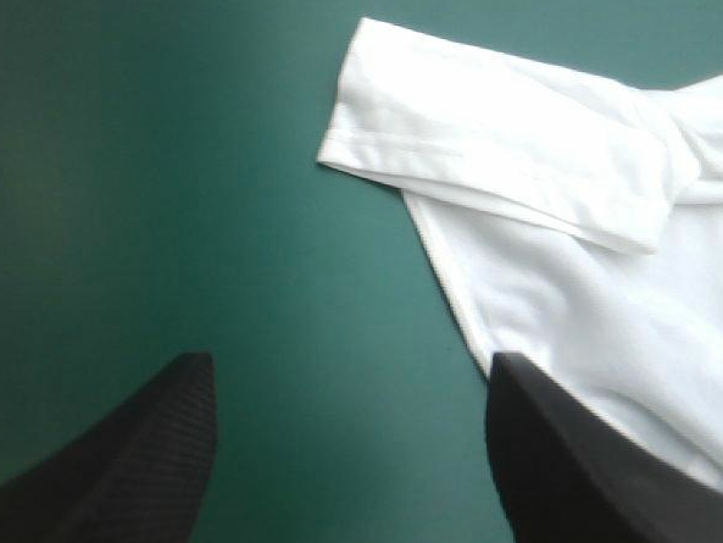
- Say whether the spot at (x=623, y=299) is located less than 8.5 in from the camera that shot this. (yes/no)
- no
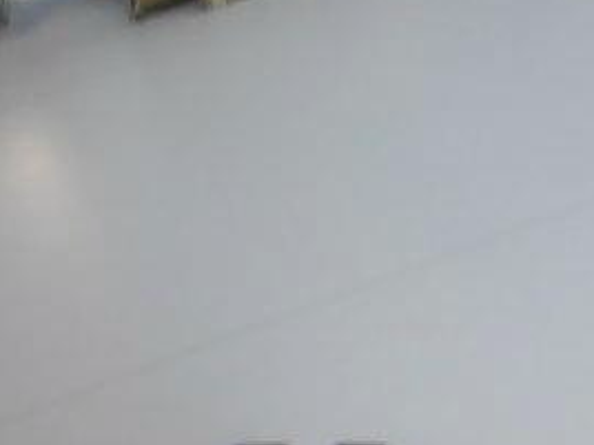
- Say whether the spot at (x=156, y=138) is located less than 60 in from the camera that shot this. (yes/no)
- no
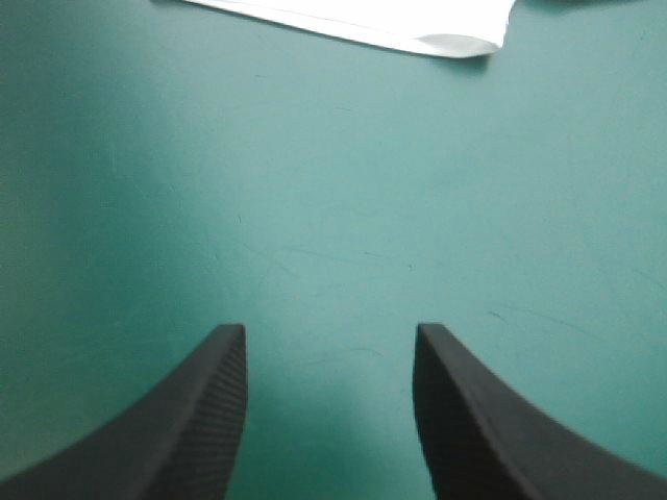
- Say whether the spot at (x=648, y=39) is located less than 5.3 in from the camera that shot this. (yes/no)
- no
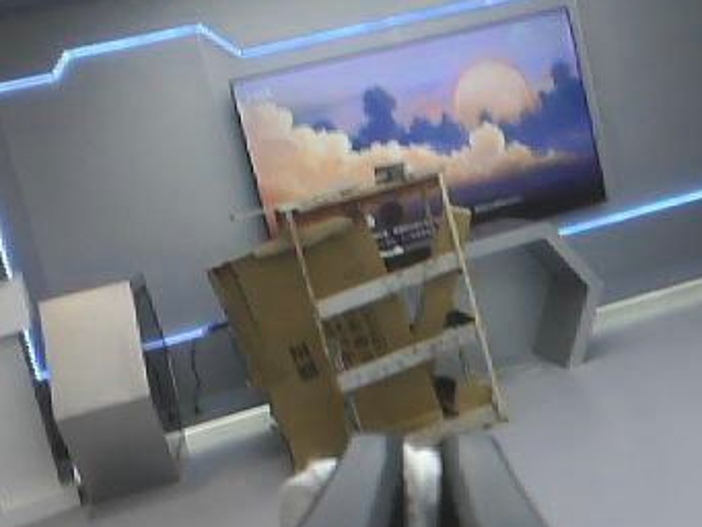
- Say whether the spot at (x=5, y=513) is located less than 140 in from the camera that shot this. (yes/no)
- no
